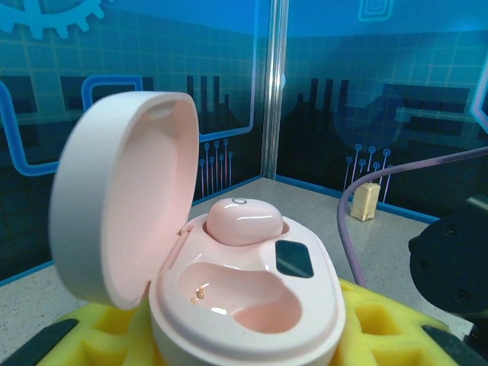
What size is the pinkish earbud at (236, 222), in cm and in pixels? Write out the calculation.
Actual span ≈ 2.2 cm
Edges: (207, 222), (283, 222)
Span in the image = 283 - 207 = 76 px
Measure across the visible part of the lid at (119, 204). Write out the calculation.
Actual span ≈ 4.1 cm
Edges: (97, 302), (145, 91)
Span in the image = sqrt((145 - 97)^2 + (302 - 91)^2) = 216 px
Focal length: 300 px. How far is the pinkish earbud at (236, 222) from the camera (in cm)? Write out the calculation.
Distance from the camera = focal length * actual span / span in the image = 300 * 2.2 / 76 = 8.7 cm
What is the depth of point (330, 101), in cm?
81.8
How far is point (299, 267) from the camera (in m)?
0.070
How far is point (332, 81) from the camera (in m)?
0.799
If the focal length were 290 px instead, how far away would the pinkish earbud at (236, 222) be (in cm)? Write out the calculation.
Distance from the camera = focal length * actual span / span in the image = 290 * 2.2 / 76 = 8.4 cm
